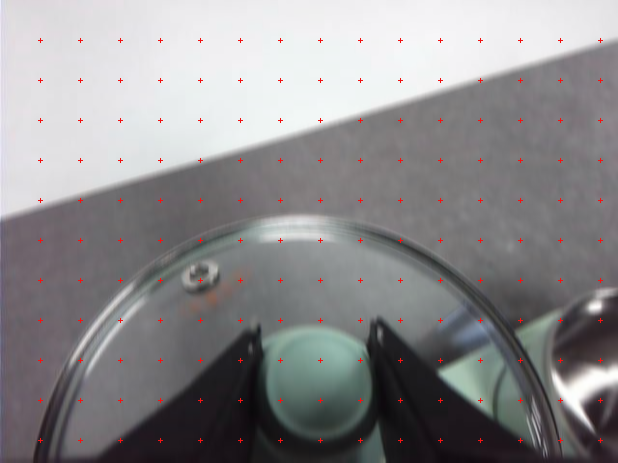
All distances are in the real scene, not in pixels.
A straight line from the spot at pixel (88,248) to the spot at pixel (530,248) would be 50.3 centimetres long.
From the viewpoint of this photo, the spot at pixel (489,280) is 48.7 centimetres away.
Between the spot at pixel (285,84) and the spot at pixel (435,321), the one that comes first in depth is the spot at pixel (435,321).
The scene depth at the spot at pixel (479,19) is 62.0 centimetres.
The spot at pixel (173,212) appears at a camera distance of 52.4 centimetres.
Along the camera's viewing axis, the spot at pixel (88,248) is 48.7 centimetres out.
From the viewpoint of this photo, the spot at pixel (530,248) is 51.5 centimetres away.
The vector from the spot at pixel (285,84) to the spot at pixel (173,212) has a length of 21.0 centimetres.
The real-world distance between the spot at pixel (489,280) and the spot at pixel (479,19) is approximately 38.0 centimetres.
